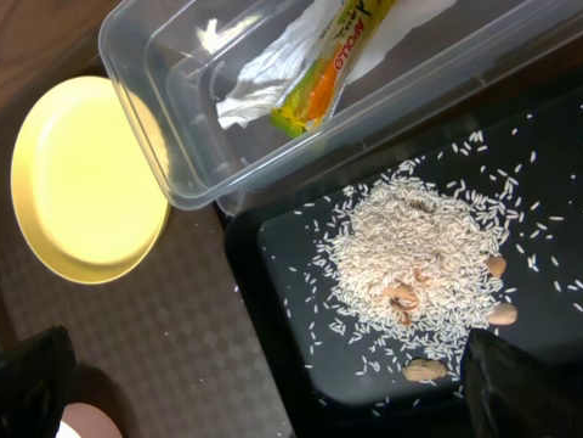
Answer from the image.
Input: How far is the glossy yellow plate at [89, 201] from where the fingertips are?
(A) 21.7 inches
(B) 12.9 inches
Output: B
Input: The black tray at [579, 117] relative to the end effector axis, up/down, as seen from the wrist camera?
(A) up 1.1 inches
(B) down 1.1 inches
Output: A
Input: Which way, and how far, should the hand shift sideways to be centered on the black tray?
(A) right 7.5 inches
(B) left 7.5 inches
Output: A
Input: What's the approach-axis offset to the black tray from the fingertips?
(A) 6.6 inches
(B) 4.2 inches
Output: A
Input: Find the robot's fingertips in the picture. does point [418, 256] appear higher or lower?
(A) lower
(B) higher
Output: B
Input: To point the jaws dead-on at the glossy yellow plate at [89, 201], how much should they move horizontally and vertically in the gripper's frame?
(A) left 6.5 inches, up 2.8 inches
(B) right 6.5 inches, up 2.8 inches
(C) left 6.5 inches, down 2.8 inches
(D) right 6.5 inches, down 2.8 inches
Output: C
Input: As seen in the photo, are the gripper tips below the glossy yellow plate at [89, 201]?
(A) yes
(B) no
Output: A
